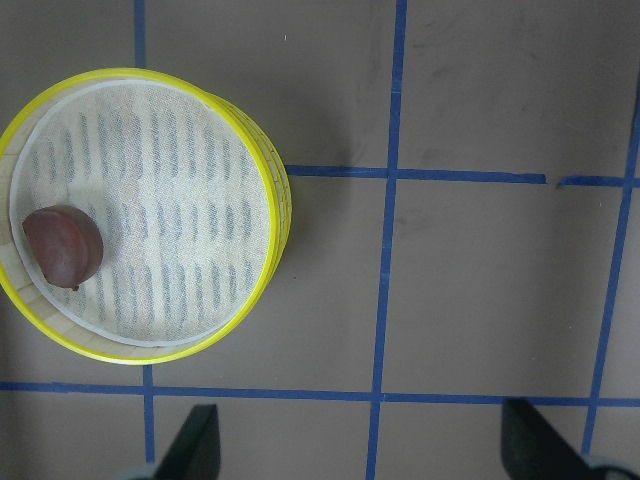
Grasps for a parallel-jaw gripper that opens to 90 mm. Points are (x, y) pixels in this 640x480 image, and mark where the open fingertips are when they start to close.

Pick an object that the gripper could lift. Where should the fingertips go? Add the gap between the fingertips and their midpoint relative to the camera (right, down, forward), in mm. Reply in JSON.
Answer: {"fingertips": [[57, 192], [107, 279]], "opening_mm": 77, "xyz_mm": [-191, 0, 363]}

